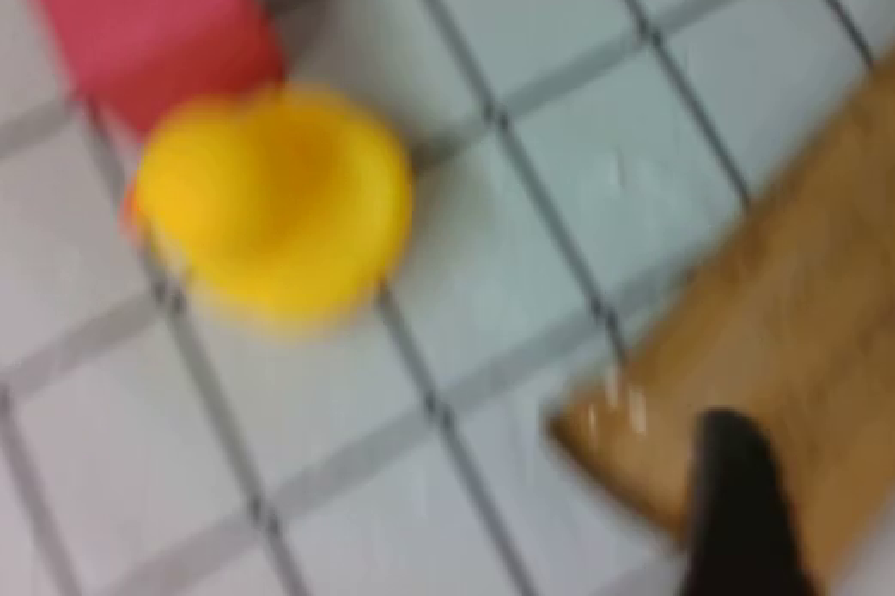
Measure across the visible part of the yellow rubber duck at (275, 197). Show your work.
Real span ≈ 4.9 cm
Edges: (201, 288), (352, 105)
Span in the image = √((352 − 201)² + (288 − 105)²) = 237 px
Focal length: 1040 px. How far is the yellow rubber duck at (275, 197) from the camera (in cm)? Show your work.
Distance = focal length × real span ÷ span in the image = 1040 × 4.9 ÷ 237 = 21.5 cm
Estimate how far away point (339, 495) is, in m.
0.22
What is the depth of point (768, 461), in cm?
10.0
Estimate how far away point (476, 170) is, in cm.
23.6
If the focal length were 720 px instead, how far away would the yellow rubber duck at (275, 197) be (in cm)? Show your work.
Distance = focal length × real span ÷ span in the image = 720 × 4.9 ÷ 237 = 14.9 cm
